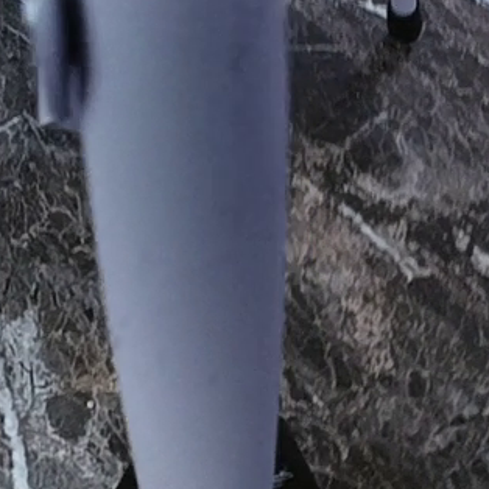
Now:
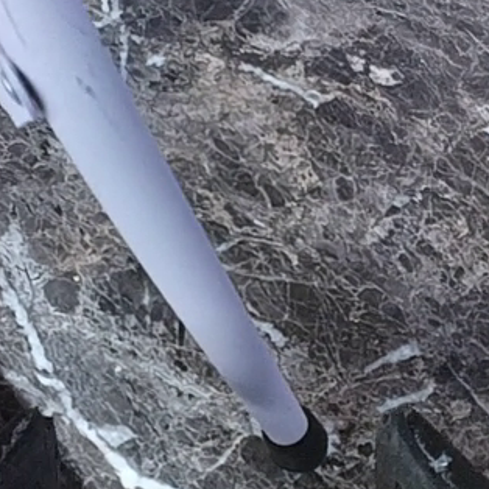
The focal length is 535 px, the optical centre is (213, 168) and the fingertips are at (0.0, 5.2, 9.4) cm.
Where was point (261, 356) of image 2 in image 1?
out of view
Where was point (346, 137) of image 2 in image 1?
[432, 325]
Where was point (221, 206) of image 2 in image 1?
[281, 369]
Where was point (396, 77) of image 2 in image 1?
out of view
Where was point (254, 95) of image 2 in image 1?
[347, 247]
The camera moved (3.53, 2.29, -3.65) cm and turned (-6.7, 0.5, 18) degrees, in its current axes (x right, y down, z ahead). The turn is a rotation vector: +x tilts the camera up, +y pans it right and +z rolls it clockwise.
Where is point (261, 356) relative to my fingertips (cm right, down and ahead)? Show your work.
Match in image 1: out of view, so can't triangulate
Estimated depth ~ 11.3 cm
Right of the camera ~ 1.0 cm
Down from the camera ~ 4.2 cm
From the fingertips = (right, down, depth) - fingertips = (1.0, 4.2, 11.3) - (0.0, 5.2, 9.4) = (1.0, -1.0, 1.9) cm
Between the fingers? no
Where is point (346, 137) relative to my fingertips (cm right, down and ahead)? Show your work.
Match in image 1: (432, 325)
Lens distortion: too large to triangulate
Estimated depth ~ 22.7 cm
Right of the camera ~ 5.8 cm
Down from the camera ~ -1.3 cm
From the fingertips = (right, down, depth) - fingertips = (5.8, -1.3, 22.7) - (0.0, 5.2, 9.4) = (5.8, -6.5, 13.3) cm
Between the fingers? no
